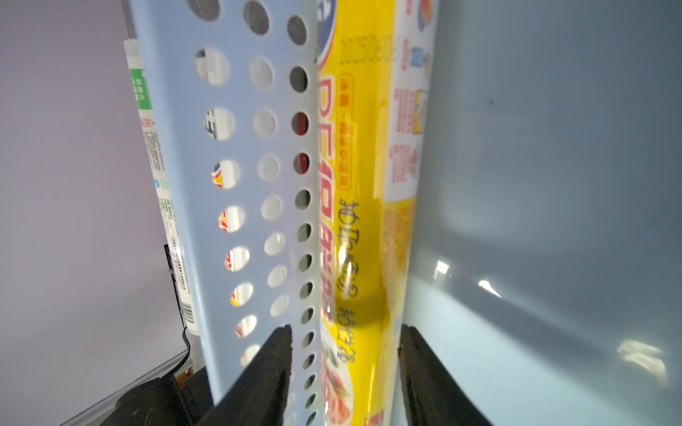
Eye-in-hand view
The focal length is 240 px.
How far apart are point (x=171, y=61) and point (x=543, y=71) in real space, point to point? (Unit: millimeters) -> 102 millimeters
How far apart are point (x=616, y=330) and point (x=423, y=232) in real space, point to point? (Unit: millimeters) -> 62 millimeters
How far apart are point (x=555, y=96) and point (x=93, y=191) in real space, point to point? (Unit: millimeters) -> 592 millimeters
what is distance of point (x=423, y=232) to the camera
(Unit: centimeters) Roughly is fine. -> 11 centimeters
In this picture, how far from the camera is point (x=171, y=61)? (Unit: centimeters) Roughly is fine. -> 6 centimeters
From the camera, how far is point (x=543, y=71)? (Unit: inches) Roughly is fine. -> 3 inches
